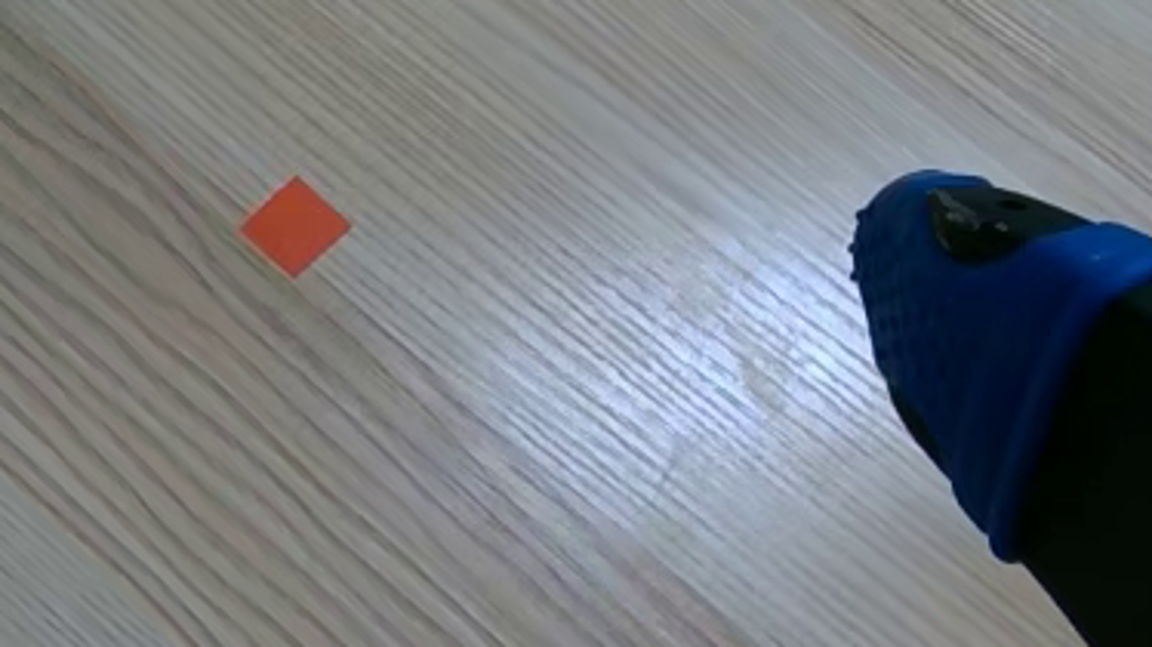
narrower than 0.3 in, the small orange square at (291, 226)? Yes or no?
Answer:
No.
